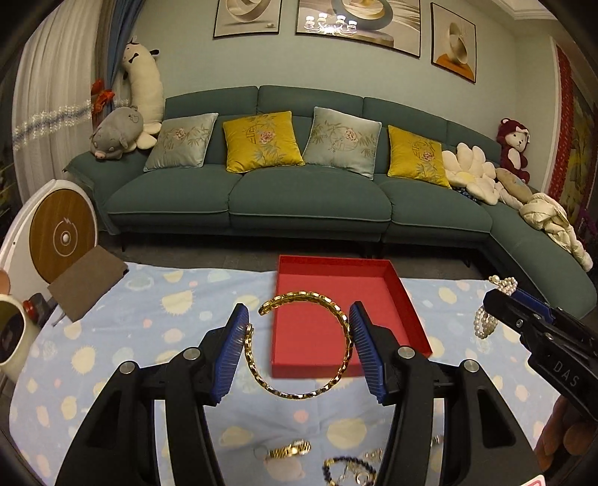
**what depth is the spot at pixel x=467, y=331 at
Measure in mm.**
It's roughly 365mm from the lens.

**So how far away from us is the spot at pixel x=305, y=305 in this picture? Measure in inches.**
It's roughly 16.5in from the lens.

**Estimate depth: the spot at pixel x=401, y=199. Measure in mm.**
Maybe 978mm.

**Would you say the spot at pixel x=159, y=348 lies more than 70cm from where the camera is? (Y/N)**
N

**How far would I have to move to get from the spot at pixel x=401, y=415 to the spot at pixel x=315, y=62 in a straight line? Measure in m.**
Roughly 1.770m.

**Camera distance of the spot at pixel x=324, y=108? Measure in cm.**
Roughly 121.4cm from the viewpoint.

